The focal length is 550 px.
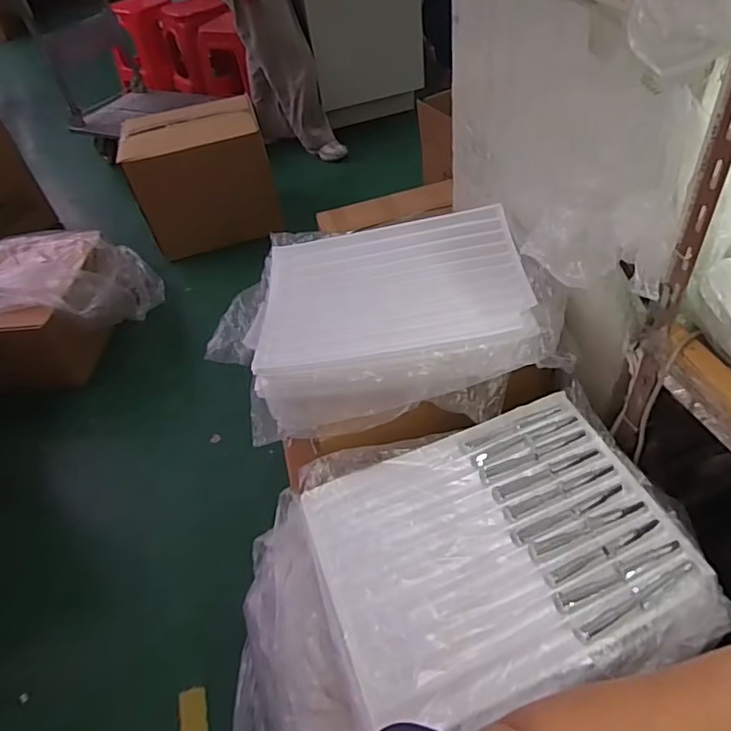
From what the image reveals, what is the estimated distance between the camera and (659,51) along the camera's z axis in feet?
1.394

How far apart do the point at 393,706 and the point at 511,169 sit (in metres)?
0.812

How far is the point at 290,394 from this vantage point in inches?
32.18

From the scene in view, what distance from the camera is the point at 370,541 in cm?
72.1

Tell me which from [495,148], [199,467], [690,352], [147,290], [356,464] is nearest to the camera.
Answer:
[690,352]

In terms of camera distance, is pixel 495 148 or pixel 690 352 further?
pixel 495 148

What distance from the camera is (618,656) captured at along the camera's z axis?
24.32 inches

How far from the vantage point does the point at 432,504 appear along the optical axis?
746mm

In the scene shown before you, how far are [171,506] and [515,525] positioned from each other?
101.3cm

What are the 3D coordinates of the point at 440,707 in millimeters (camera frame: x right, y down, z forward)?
(79, 344, 595)

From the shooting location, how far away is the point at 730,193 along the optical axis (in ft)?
1.713

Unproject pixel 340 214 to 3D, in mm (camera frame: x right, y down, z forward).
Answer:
(-69, -462, 1615)

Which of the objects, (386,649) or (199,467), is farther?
(199,467)

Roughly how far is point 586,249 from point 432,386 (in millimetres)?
293

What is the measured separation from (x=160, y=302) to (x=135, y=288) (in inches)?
4.74

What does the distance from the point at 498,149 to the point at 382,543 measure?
69.4cm

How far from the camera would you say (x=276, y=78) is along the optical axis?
237.0 centimetres

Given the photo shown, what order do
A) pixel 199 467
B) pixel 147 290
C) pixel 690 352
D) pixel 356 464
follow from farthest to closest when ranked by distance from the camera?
pixel 147 290
pixel 199 467
pixel 356 464
pixel 690 352

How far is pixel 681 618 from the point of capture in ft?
2.046

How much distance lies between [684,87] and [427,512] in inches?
22.37

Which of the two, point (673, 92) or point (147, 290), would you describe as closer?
point (673, 92)

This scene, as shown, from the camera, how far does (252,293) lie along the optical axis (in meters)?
1.042

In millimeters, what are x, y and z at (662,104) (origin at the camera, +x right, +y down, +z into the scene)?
(299, -263, 509)
